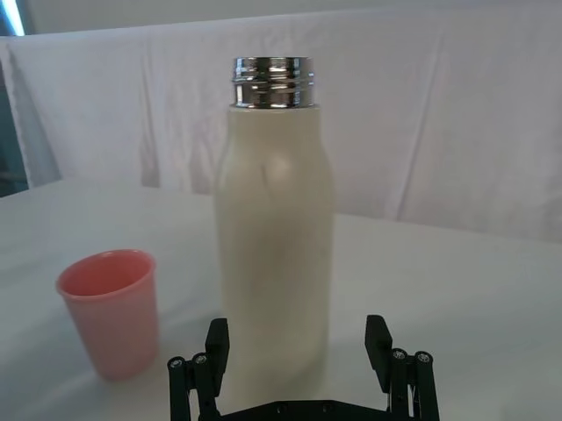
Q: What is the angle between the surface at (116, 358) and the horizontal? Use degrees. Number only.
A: 84
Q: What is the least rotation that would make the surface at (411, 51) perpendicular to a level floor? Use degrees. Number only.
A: 1
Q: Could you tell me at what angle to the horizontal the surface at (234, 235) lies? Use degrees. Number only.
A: 90
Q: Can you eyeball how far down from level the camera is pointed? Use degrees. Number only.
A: 21
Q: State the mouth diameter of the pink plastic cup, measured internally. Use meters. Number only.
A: 0.062
